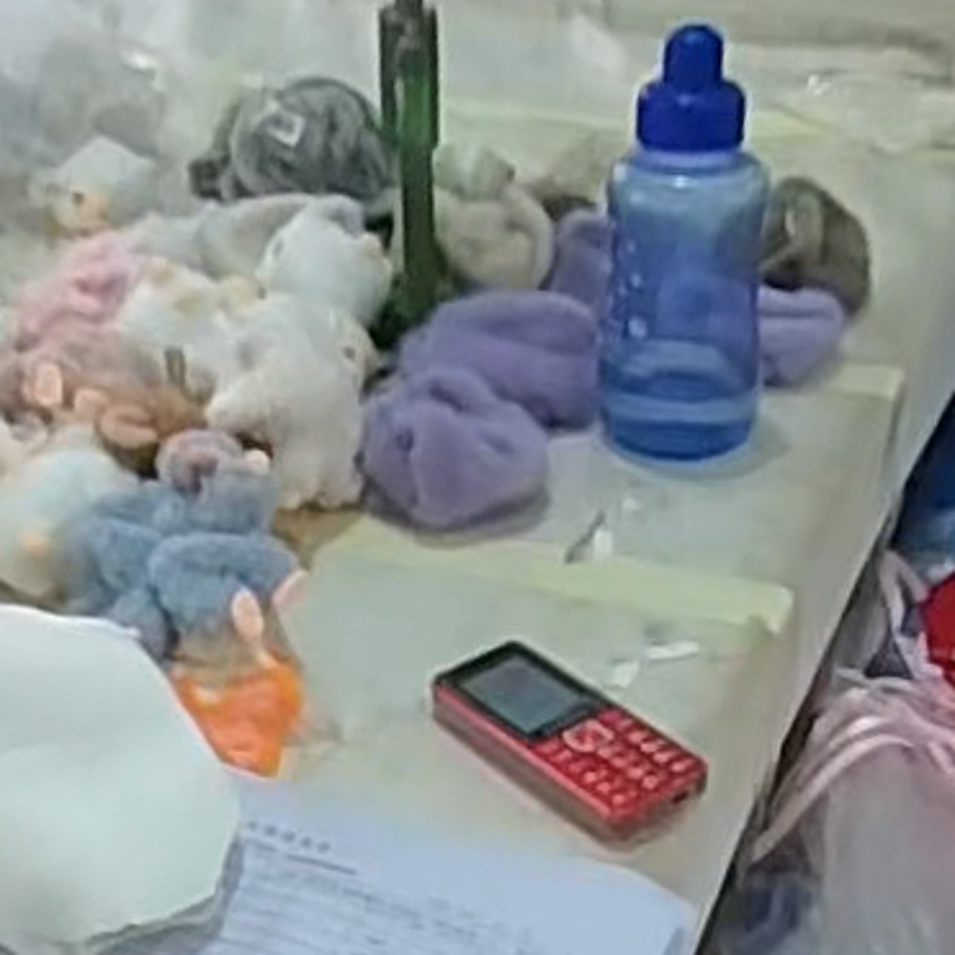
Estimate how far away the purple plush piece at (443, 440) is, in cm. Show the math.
Opposite edges: (360, 450), (548, 450)
Actual size across the view ≈ 10.7 cm
Apparent size = 548 − 360 = 188 px
Focal length ≈ 1700 px
Depth = focal length × actual size / apparent size = 1700 × 10.7 / 188 = 96.8 cm
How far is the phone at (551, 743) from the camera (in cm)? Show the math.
Opposite edges: (449, 666), (674, 817)
Actual size across the view ≈ 11.9 cm
Apparent size = √((674 − 449)² + (817 − 666)²) = 271 px
Depth = focal length × actual size / apparent size = 1700 × 11.9 / 271 = 74.6 cm
